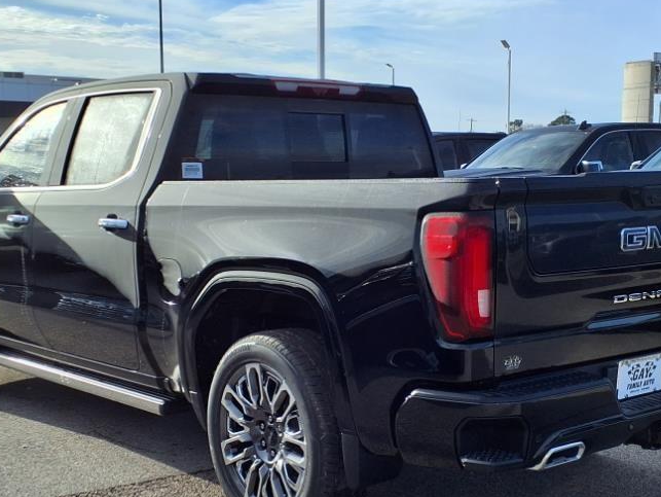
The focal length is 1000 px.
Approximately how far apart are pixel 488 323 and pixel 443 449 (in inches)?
17.8

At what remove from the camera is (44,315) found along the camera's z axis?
5288 mm

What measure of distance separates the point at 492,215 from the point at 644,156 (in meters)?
9.07

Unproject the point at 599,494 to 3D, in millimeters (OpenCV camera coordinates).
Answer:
(1229, 1121, 4504)

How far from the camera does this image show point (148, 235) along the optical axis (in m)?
4.52

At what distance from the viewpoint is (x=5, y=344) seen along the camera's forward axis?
5.77 meters

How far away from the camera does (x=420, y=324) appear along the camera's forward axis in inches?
132

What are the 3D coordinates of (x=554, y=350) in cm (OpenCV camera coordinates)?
(79, 36, 349)

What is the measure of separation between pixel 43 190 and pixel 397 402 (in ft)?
8.97

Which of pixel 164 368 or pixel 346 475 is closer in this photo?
pixel 346 475

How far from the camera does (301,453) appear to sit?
3.86 m

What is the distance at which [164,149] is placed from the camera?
185 inches

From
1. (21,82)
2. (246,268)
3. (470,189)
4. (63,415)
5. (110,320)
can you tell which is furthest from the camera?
(21,82)

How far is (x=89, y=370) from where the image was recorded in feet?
16.8

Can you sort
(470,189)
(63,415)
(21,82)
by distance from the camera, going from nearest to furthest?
(470,189) < (63,415) < (21,82)

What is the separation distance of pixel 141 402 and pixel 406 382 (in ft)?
5.50

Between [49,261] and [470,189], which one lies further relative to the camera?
[49,261]

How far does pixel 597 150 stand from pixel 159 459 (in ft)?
24.6

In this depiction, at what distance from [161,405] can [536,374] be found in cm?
183

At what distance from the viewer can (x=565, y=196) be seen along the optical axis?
3.48 meters

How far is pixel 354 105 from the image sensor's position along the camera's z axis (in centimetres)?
536

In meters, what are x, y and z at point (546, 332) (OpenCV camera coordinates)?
(0.75, 0.29, 3.46)

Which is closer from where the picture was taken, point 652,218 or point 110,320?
point 652,218
